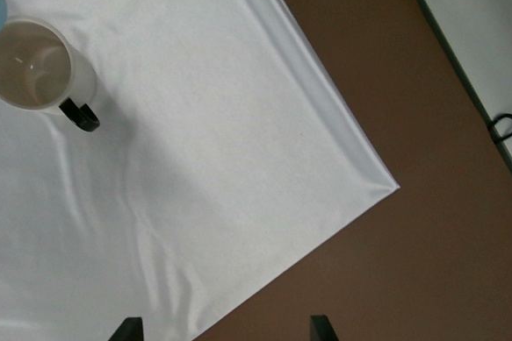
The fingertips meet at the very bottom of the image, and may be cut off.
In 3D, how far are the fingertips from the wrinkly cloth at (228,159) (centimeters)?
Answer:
Looks like 33.4 centimeters.
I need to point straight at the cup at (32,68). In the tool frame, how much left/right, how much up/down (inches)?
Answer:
Move 10.3 inches to the left and 7.8 inches up.
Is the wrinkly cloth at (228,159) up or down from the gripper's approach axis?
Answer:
Go up.
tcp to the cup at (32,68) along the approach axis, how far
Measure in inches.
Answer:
Around 11.4 inches to go.
